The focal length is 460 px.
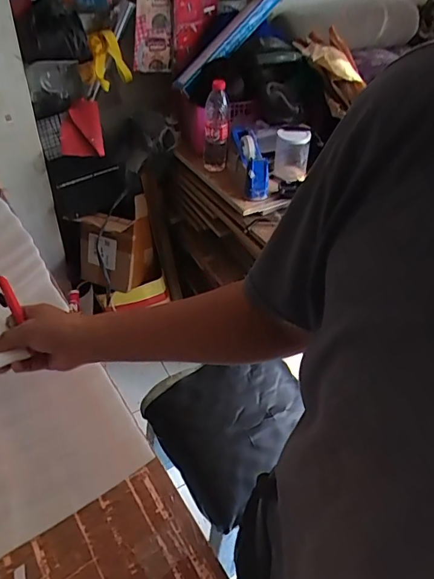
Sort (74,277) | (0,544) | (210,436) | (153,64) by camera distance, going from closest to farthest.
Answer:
(0,544), (210,436), (153,64), (74,277)

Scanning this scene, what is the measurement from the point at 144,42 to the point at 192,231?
547 mm

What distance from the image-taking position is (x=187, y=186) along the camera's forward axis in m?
1.220

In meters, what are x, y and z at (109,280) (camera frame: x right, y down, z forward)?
(-0.330, -0.027, 1.412)

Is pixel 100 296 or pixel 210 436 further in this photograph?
pixel 100 296

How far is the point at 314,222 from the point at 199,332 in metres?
0.238

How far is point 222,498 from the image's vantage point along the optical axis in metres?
0.893

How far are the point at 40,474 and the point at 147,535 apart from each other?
15.2 cm

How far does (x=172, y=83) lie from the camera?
1191 mm

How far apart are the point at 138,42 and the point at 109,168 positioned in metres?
0.314

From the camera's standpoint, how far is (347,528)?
287mm

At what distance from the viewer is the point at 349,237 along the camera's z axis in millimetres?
281

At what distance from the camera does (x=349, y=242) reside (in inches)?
11.08

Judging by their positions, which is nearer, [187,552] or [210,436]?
[187,552]

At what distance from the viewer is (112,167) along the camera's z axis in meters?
1.229

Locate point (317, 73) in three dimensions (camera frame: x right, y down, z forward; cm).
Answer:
(25.4, -54.6, 115.8)

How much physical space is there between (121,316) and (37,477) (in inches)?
8.97

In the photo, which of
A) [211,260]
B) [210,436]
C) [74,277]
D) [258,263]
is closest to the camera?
[258,263]

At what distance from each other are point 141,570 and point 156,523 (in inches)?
2.08

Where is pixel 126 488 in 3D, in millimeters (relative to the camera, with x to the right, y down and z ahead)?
(-116, 255, 587)

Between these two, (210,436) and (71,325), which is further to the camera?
(210,436)

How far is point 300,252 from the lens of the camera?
1.213ft

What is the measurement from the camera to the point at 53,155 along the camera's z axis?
1287mm
